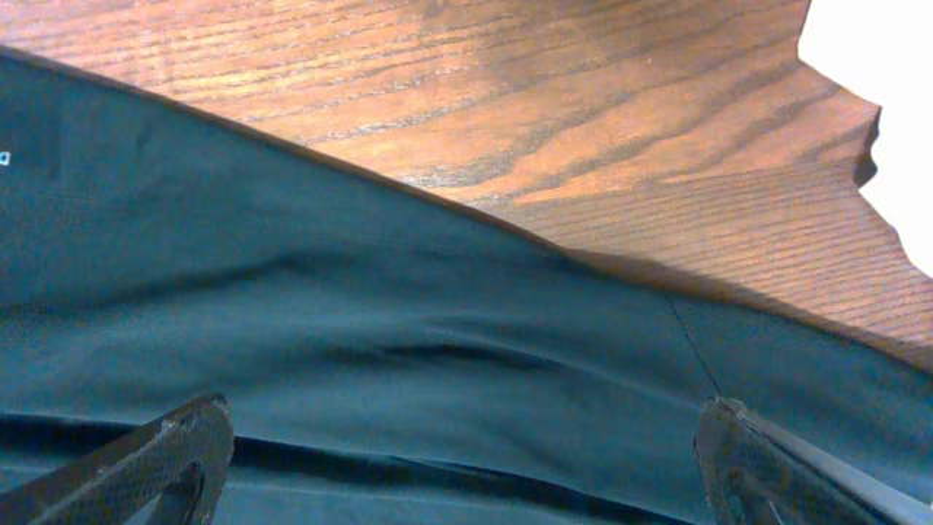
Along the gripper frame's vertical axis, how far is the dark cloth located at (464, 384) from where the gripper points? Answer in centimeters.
Move 10.2 cm down.
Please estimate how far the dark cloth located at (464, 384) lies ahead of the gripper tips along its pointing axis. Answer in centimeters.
14.1 cm or so.
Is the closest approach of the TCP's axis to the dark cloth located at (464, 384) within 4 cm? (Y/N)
N
